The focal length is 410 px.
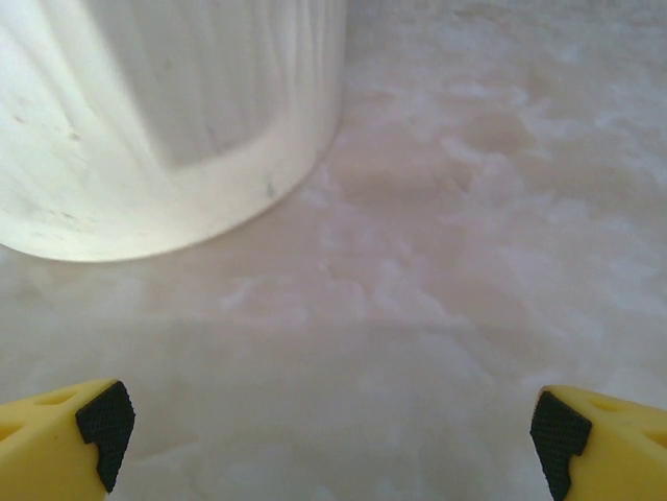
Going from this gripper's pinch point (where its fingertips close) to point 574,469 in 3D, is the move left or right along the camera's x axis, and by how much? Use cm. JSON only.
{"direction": "right", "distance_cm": 4.8}

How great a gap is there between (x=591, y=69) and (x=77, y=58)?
0.280 metres

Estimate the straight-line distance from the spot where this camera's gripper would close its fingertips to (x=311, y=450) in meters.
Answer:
0.050

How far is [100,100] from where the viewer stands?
11.9cm

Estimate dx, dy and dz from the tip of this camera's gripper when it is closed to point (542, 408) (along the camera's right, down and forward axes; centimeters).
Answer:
(4.7, 0.0, -0.4)

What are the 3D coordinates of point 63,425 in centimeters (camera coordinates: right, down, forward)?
(-4.7, 3.0, 7.2)

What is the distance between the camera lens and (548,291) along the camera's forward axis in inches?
6.42

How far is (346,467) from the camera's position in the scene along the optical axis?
0.129 m

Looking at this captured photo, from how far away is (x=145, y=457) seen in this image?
13.4 cm

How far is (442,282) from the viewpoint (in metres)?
0.168

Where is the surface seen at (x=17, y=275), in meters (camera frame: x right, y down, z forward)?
(-0.138, 0.009, 0.181)

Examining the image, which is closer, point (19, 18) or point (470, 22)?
point (19, 18)

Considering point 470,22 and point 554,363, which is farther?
point 470,22

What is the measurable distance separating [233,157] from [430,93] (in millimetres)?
144

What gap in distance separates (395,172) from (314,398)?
0.387 feet

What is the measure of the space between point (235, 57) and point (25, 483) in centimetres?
12.1

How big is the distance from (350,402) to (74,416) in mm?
89

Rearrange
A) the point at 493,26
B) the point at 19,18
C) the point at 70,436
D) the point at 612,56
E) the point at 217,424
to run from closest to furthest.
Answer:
the point at 70,436
the point at 19,18
the point at 217,424
the point at 612,56
the point at 493,26

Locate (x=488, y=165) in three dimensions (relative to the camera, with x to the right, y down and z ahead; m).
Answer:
(0.082, -0.045, 0.207)

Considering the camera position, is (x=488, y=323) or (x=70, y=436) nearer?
(x=70, y=436)

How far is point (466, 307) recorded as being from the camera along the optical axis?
161 millimetres

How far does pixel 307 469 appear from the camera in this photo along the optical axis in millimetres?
130

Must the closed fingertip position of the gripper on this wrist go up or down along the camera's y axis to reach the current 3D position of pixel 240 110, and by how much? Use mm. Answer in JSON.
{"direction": "up", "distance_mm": 85}

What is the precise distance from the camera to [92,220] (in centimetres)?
15.7

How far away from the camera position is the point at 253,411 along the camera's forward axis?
0.141 metres

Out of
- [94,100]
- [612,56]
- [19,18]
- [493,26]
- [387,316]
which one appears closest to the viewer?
[19,18]

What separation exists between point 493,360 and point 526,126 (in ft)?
0.463
